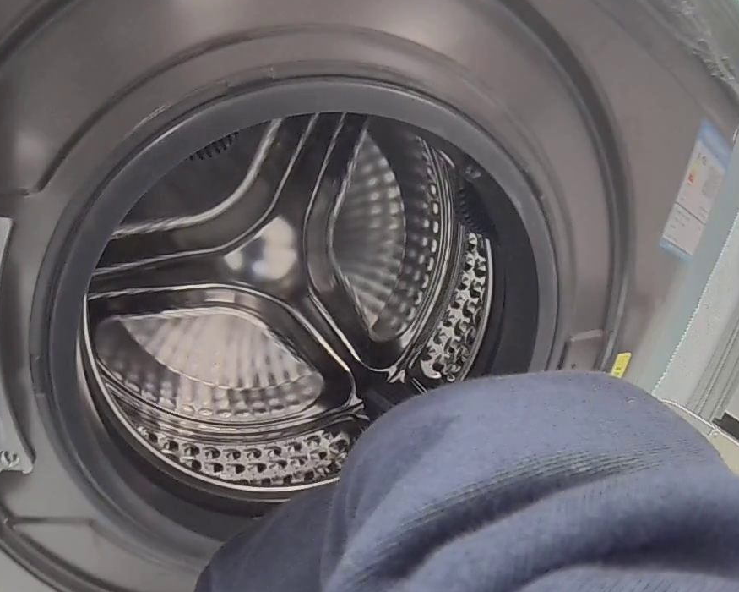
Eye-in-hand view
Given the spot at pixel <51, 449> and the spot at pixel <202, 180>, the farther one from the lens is the spot at pixel <202, 180>.
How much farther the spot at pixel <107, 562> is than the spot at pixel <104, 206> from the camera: 50 millimeters.
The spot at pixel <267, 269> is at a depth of 503 millimeters.
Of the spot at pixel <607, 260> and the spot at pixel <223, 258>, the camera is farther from the spot at pixel <223, 258>.
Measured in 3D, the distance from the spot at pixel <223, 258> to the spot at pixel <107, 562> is 326 millimeters.
